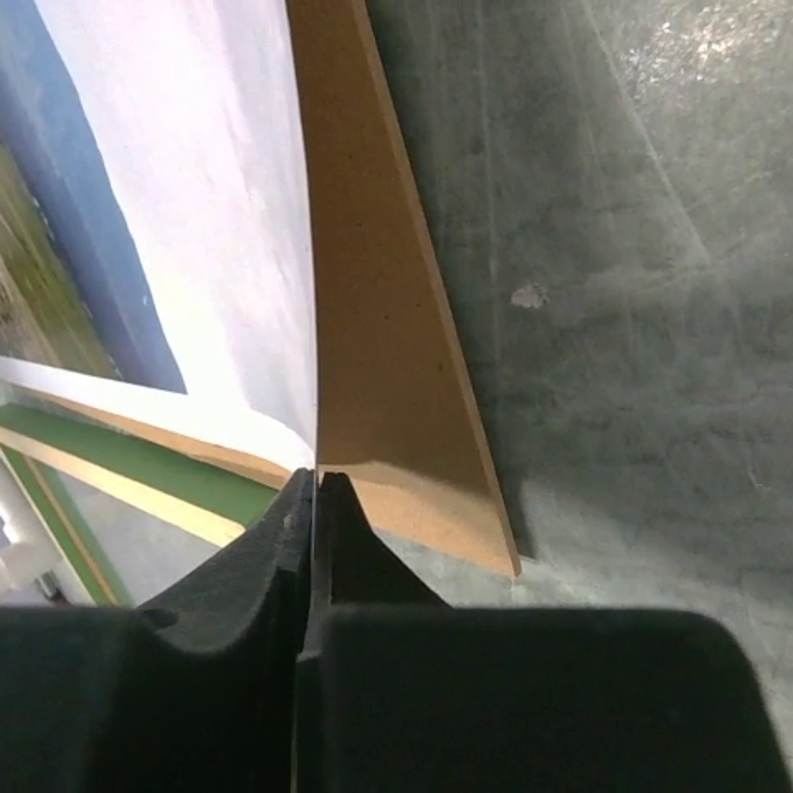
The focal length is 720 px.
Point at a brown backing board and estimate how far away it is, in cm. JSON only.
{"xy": [400, 430], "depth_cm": 14.6}
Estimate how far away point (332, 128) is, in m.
0.116
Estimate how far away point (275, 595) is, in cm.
8.3
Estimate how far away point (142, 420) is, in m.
0.271
